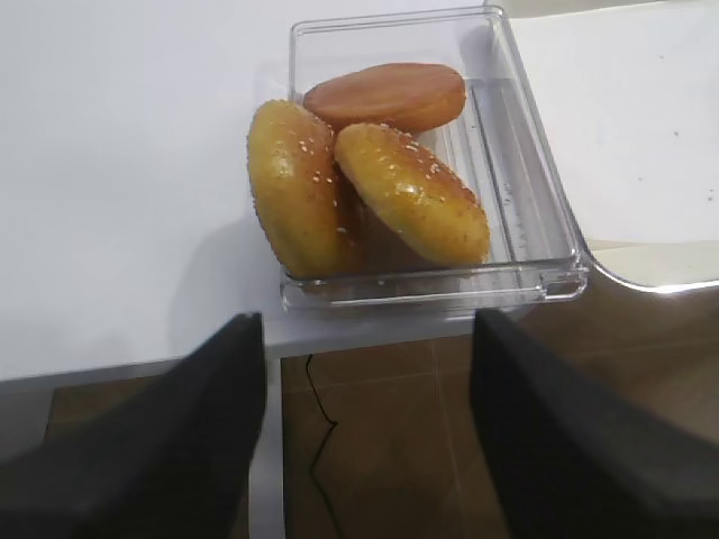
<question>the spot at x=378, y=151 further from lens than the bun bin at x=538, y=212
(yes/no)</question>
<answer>No</answer>
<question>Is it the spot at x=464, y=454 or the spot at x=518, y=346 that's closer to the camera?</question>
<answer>The spot at x=518, y=346</answer>
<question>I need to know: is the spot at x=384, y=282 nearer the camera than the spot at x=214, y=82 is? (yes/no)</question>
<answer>Yes</answer>
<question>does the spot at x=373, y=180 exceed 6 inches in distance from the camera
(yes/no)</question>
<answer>Yes</answer>
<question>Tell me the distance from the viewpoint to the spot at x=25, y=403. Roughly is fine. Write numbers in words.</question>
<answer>Forty-one inches</answer>
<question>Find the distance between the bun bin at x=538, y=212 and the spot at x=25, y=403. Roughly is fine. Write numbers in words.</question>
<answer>Forty-three inches</answer>
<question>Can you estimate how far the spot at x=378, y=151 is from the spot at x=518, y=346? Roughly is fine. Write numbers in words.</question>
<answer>Six inches</answer>
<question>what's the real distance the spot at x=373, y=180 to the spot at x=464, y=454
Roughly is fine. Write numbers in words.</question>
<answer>Thirty-four inches</answer>
